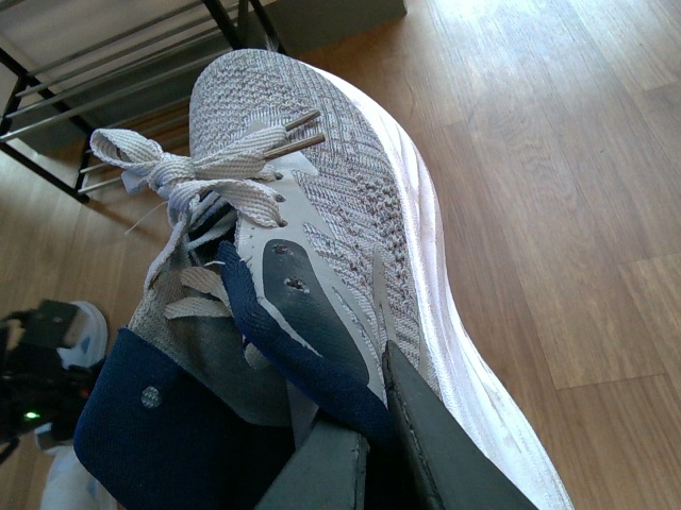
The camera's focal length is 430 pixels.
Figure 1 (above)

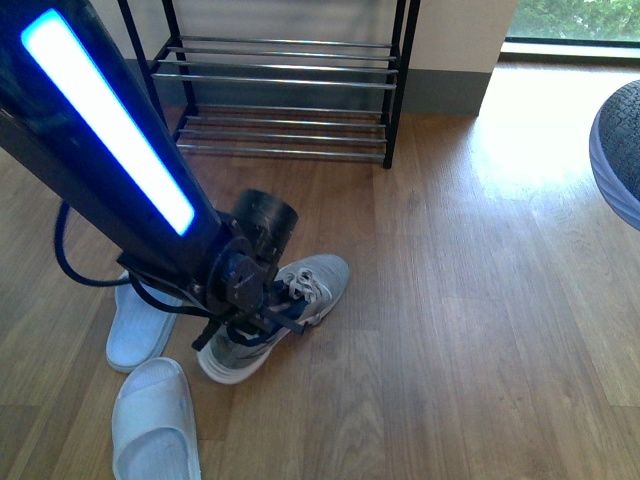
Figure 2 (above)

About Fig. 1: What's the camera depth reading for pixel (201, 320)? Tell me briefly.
The distance between the lens and pixel (201, 320) is 124 mm.

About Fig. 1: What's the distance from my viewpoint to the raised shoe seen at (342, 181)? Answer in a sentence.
From where the picture was taken, the raised shoe seen at (342, 181) is about 143 mm away.

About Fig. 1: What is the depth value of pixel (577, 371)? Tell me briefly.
The camera depth at pixel (577, 371) is 505 mm.

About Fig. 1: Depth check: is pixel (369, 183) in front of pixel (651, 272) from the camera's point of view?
yes

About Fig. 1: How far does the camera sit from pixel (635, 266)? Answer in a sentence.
The estimated depth of pixel (635, 266) from the camera is 535 mm.

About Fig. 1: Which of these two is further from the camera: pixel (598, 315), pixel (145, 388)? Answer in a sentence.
Seen from the camera, of pixel (598, 315) and pixel (145, 388) the further one is pixel (598, 315).

